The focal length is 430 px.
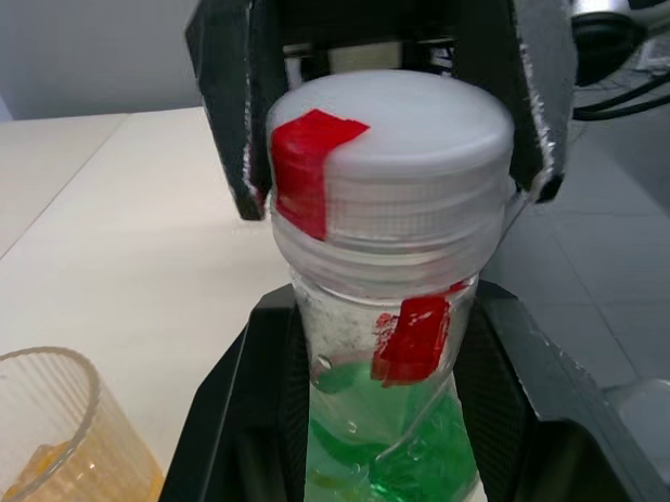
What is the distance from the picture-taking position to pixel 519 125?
0.062 meters

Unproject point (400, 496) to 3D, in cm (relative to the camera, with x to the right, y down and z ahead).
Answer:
(1.4, 5.3, 9.1)

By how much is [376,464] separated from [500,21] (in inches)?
3.38

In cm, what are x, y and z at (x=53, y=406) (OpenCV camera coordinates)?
(-11.8, 6.5, 17.7)

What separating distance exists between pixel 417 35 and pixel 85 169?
19.71 inches

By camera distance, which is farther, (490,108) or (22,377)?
(22,377)

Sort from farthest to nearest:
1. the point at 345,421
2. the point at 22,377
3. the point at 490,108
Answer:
the point at 22,377, the point at 345,421, the point at 490,108

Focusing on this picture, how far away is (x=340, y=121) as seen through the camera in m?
0.058

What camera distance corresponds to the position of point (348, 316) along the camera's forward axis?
0.067 meters

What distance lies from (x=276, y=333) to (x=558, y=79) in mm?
56

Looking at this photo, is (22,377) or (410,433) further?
(22,377)

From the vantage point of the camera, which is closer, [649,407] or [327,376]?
[327,376]

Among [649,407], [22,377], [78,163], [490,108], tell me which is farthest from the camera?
[78,163]

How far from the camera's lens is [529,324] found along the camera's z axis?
0.218ft

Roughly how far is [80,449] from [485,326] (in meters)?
0.137

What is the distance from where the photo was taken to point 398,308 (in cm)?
6.1

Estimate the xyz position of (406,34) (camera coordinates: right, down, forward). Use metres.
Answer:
(0.017, -0.052, 0.102)

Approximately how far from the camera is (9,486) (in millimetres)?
172

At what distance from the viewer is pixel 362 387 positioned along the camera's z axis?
76 mm

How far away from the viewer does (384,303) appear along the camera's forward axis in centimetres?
6.1

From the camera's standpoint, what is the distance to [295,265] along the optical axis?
0.210 ft

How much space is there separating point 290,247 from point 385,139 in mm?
21

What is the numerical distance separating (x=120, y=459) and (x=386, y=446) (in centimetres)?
12.3
